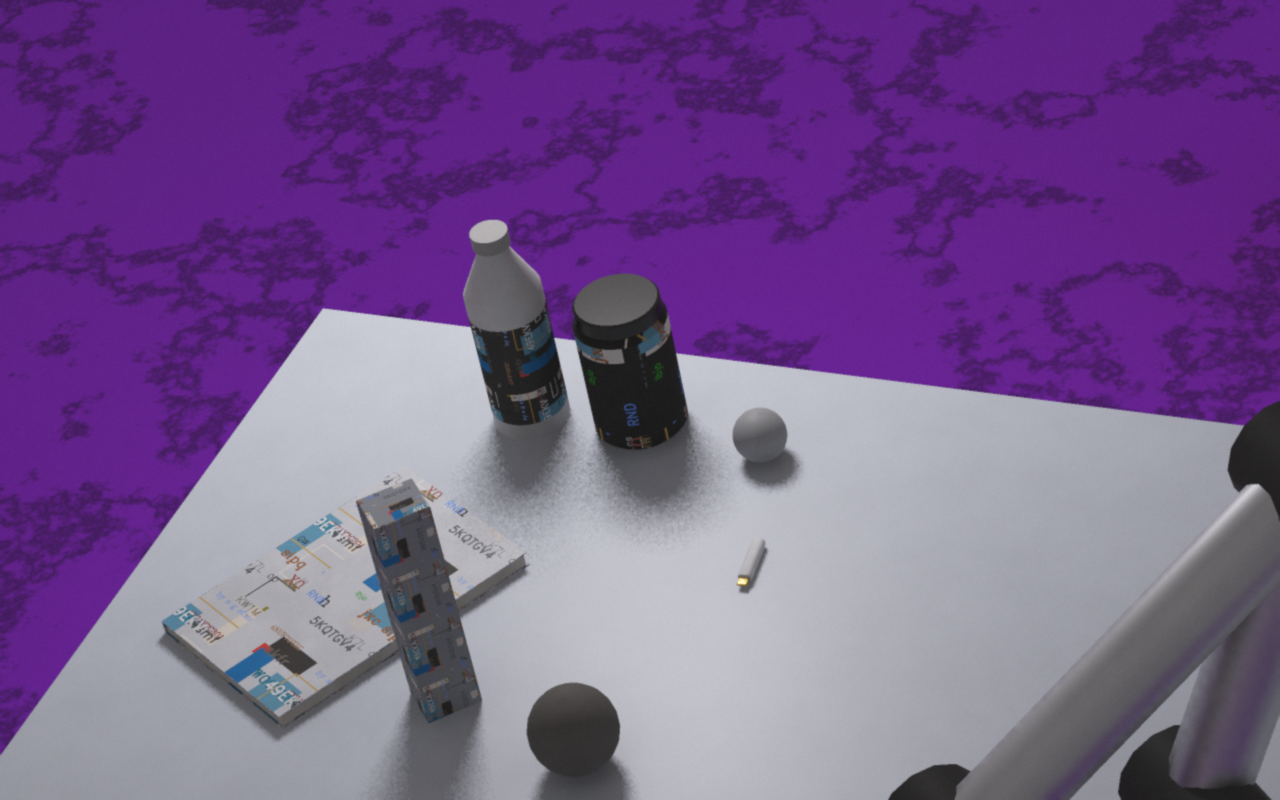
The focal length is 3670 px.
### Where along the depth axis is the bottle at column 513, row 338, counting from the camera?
2.86 m

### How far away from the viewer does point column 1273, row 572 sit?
2.13 m

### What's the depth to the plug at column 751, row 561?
2.76 m

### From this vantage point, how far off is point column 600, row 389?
2.86 m

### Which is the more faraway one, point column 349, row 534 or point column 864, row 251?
point column 864, row 251

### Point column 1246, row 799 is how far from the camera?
2.21 m

